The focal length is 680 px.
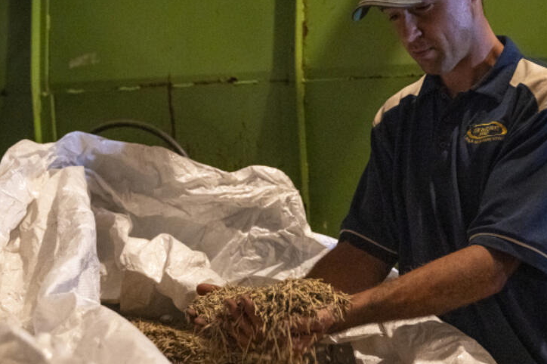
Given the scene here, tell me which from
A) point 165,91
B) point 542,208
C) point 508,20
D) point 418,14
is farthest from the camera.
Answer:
point 165,91

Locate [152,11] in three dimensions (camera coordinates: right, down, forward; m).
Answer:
(-0.42, -0.59, 2.34)

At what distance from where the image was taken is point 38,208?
156cm

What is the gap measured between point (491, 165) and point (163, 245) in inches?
34.2

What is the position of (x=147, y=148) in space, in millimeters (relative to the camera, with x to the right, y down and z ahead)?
(-348, -94, 1882)

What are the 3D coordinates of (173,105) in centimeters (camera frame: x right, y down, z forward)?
(-35, -27, 236)

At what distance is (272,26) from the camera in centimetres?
224

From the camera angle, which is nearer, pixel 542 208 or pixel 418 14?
pixel 542 208

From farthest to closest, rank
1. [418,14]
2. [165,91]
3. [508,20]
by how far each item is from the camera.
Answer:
[165,91]
[508,20]
[418,14]

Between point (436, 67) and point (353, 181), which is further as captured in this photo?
point (353, 181)

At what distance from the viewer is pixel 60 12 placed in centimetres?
246

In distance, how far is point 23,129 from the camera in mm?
2530

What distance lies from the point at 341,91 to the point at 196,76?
51 cm

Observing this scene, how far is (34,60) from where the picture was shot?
2459 mm

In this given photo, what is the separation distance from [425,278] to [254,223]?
2.48 feet

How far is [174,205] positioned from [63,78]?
0.88 m

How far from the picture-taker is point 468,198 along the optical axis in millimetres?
1355

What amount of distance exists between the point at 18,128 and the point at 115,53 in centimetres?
48

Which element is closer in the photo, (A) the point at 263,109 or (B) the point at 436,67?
(B) the point at 436,67

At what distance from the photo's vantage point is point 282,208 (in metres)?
1.85

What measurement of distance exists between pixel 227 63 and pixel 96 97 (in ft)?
1.71

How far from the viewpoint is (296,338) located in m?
1.25

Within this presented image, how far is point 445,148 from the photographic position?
55.1 inches
